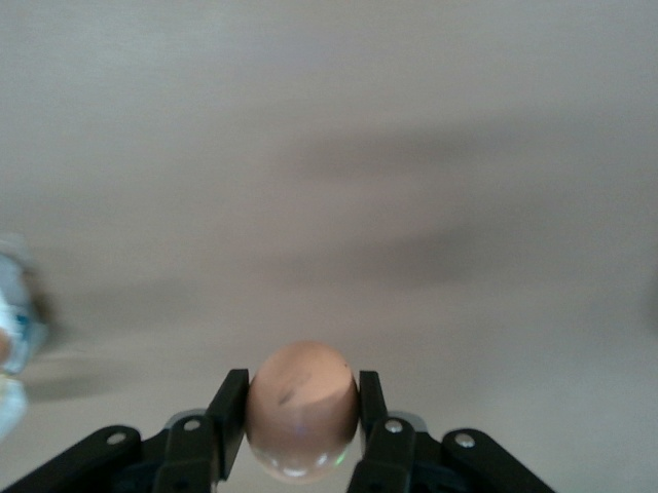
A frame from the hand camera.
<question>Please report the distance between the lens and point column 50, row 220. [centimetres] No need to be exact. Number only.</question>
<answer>32</answer>
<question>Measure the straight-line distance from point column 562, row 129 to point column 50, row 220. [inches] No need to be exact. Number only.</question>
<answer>16</answer>
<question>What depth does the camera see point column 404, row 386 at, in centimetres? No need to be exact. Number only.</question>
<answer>40</answer>
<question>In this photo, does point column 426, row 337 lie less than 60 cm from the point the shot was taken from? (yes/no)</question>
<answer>yes</answer>
